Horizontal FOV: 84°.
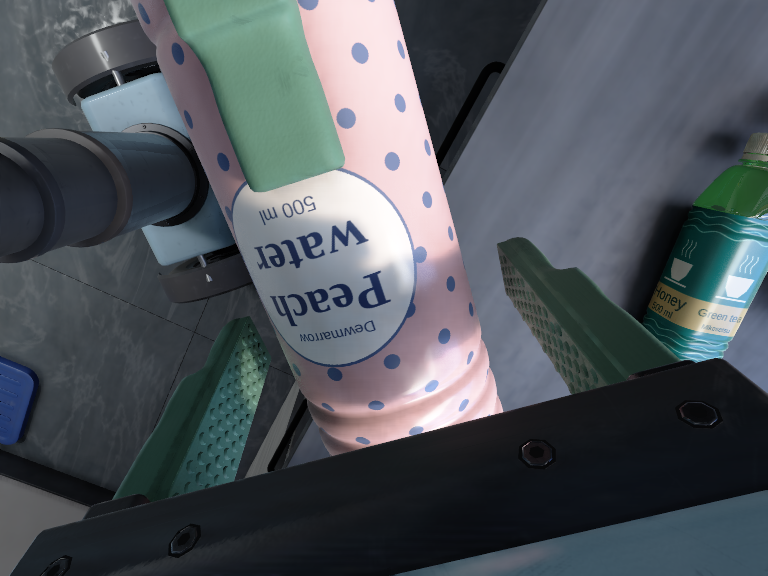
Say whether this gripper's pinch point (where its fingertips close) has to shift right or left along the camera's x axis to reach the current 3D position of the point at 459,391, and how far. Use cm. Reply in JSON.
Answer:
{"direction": "right", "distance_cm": 2.4}

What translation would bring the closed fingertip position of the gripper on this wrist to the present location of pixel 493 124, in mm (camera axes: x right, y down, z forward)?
(96, -145, 211)

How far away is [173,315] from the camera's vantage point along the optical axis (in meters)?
1.334

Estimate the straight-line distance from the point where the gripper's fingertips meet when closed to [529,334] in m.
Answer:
0.315

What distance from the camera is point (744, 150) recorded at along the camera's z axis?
0.349 metres

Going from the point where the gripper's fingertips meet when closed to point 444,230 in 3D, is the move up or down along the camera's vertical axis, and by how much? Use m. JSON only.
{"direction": "up", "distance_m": 0.021}

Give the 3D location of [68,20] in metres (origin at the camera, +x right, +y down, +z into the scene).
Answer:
(-0.795, -0.674, 1.074)

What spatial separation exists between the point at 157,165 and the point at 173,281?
32.7 centimetres

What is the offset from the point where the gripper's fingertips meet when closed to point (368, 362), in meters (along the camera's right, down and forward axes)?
(-0.002, 0.014, -0.042)

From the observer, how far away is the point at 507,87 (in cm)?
35.5

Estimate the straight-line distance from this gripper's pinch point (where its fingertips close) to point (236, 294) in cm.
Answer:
124.5

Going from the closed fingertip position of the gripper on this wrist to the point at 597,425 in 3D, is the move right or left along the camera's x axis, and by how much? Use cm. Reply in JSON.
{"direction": "right", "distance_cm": 3.1}

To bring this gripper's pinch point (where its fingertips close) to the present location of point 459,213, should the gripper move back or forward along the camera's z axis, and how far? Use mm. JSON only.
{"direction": "forward", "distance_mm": 236}

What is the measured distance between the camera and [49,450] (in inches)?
58.90

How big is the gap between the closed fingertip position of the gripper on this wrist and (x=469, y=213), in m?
0.259

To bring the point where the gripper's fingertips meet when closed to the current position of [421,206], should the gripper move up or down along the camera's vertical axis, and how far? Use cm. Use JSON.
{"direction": "up", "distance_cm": 2.6}

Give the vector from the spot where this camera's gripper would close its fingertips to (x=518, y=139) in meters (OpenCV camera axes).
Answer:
(0.118, -0.134, 0.215)

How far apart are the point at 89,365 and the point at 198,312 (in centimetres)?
42.3

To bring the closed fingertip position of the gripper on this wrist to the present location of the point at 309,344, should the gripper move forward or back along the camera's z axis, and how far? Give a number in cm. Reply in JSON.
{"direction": "back", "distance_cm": 3.9}

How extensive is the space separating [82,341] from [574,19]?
5.117 ft
